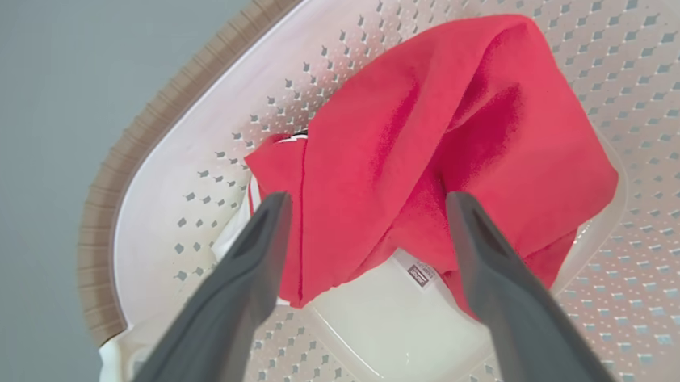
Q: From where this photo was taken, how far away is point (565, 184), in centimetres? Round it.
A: About 22 centimetres.
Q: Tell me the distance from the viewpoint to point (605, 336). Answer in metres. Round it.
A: About 0.20 metres.
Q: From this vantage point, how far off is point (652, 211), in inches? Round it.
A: About 9 inches.
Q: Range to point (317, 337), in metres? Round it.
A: About 0.28 metres.
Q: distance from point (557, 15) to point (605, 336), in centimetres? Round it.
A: About 18 centimetres.
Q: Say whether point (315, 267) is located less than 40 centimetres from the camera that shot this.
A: Yes.
